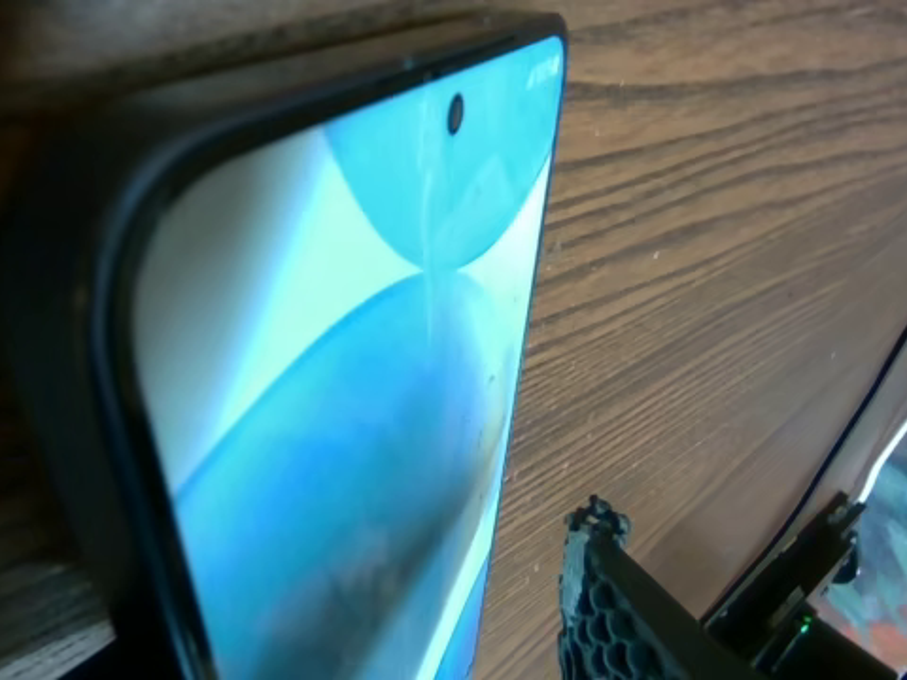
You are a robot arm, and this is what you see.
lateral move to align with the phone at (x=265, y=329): left by 1.1 cm
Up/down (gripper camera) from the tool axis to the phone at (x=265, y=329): up
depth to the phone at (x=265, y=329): 5.8 cm
